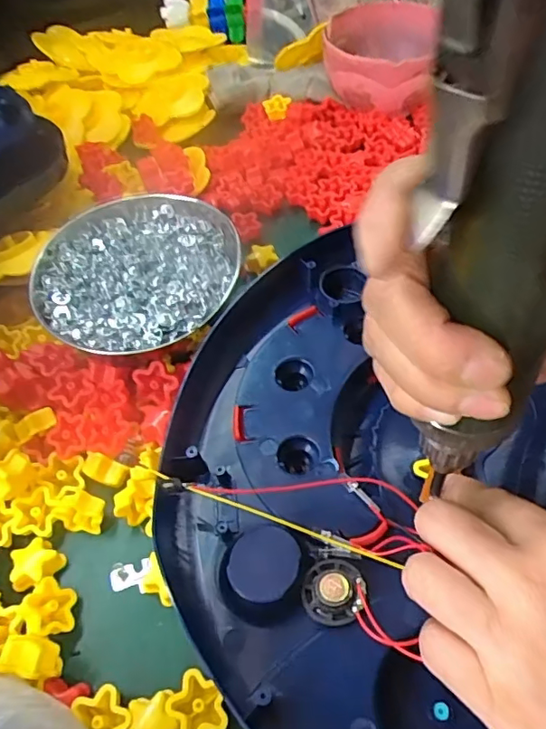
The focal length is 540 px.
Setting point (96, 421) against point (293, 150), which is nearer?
point (96, 421)

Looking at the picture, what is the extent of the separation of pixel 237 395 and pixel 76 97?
1.190ft

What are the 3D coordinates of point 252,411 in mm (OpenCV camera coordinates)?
(-11, 25, 292)

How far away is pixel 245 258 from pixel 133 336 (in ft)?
0.415

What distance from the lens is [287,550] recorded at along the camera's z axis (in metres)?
0.236

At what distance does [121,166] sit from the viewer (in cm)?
45.5

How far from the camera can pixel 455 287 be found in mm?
157

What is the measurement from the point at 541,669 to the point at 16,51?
1.994ft

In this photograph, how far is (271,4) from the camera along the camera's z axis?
1.984 ft

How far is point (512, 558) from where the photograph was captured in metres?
0.188

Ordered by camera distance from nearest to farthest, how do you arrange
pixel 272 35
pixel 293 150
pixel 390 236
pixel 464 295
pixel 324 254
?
pixel 390 236, pixel 464 295, pixel 324 254, pixel 293 150, pixel 272 35

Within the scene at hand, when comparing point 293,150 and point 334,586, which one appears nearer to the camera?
point 334,586

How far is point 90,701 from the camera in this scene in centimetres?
23.4

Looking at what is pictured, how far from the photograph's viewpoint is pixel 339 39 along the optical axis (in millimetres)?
510

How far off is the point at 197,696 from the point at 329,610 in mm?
70

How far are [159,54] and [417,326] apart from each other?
0.470 m

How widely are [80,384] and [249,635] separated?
0.561 feet

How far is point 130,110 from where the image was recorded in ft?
1.645

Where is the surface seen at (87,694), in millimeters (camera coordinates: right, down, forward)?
(-83, 147, 242)

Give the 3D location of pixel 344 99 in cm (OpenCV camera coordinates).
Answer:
(6.5, -23.9, 48.7)

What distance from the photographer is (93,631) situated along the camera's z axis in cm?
26.2

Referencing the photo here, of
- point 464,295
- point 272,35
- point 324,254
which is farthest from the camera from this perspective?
point 272,35

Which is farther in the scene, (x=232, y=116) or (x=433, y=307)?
(x=232, y=116)
